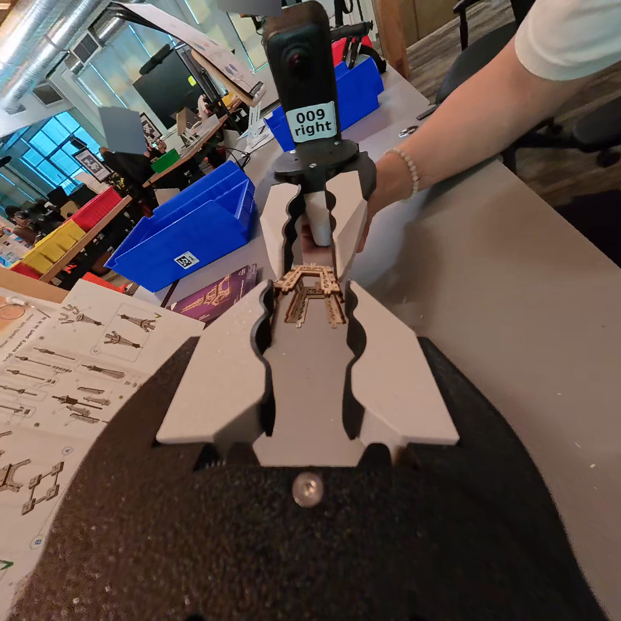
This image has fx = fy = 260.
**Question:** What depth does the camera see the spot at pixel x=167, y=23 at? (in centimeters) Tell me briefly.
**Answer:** Close to 86.8 centimetres.

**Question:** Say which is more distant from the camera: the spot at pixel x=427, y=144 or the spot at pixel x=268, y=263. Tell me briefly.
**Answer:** The spot at pixel x=268, y=263.

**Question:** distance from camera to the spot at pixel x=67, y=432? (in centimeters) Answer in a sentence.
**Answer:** I'd say 26.7 centimetres.

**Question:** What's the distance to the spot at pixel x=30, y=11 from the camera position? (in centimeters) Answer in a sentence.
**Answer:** It's 391.0 centimetres away.

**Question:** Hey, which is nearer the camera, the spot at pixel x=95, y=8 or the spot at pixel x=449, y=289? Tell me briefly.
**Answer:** The spot at pixel x=449, y=289, by the look of it.

